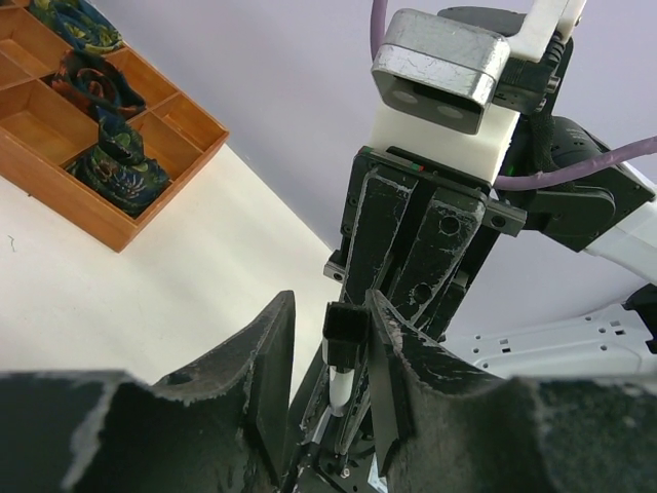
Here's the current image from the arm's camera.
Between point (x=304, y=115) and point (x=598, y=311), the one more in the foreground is point (x=598, y=311).
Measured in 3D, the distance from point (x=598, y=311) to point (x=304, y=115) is twenty inches.
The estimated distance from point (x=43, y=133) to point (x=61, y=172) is four inches.
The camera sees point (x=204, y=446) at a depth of two inches.
